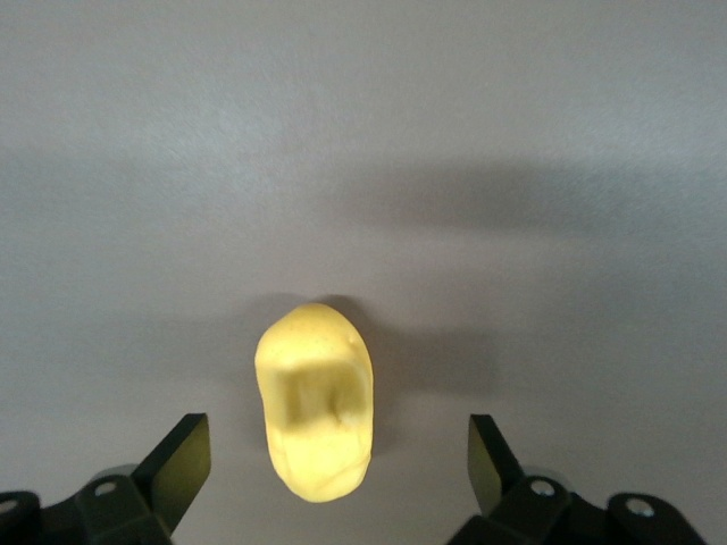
[request] In the gripper's frame of reference, is the potato at (315, 400) up or down from the jaws' axis, and how much, in cm? Answer in JSON. Use signs: + is down.
[reply] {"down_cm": -1.0}
[request] does the gripper need to shift right to line up with the potato at (315, 400)
Answer in JSON.
[reply] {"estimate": false}
[request] What's the z-distance of the potato at (315, 400) from the camera, in cm? Answer in JSON.
[reply] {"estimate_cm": 18.1}
